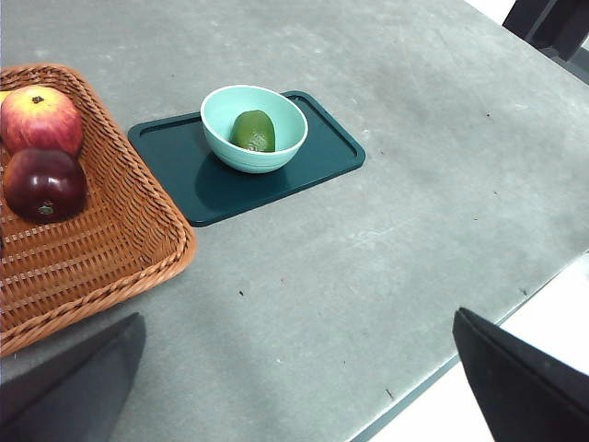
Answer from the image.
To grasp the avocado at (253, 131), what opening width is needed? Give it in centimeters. 4.7 cm.
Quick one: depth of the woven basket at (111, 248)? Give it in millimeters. 381 mm.
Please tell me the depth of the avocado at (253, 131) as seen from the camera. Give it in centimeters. 47.0 cm.
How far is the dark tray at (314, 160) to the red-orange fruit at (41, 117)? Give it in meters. 0.295 m.
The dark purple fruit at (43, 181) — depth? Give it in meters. 0.347 m.
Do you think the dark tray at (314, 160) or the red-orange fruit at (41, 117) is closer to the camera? The red-orange fruit.
